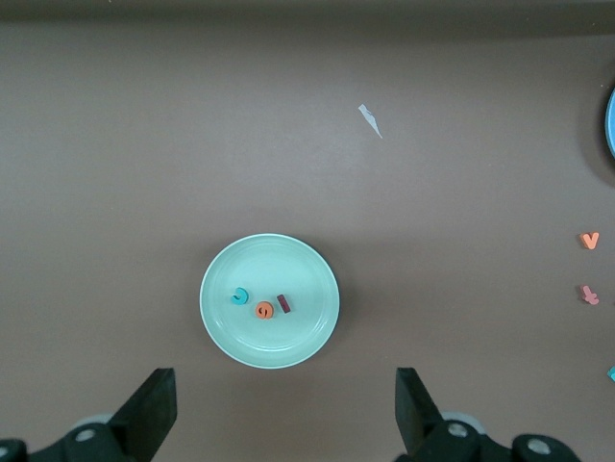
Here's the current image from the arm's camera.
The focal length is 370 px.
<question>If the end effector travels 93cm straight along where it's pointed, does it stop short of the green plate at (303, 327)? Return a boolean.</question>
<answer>false</answer>
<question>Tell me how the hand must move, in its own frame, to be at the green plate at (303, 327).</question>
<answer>Left by 1mm, then down by 107mm, then forward by 375mm.</answer>
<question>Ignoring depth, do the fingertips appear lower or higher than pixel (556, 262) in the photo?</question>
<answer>Lower.</answer>
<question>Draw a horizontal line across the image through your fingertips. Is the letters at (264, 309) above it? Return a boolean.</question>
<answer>True.</answer>
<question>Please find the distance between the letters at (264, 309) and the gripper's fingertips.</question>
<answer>Roughly 382mm.</answer>
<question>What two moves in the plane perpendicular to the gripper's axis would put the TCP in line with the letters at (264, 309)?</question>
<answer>Left by 57mm, then down by 78mm.</answer>
